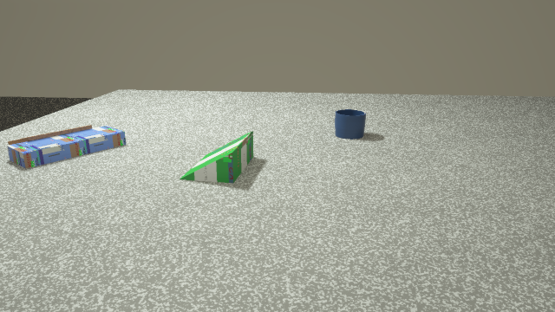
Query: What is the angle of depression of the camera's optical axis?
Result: 18 degrees
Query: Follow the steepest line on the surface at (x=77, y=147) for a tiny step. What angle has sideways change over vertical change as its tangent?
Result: 0 degrees
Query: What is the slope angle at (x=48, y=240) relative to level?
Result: 0 degrees
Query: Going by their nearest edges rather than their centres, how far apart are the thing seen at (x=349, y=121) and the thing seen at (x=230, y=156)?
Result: 15.8 cm
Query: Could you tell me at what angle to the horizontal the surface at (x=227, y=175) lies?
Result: 90 degrees
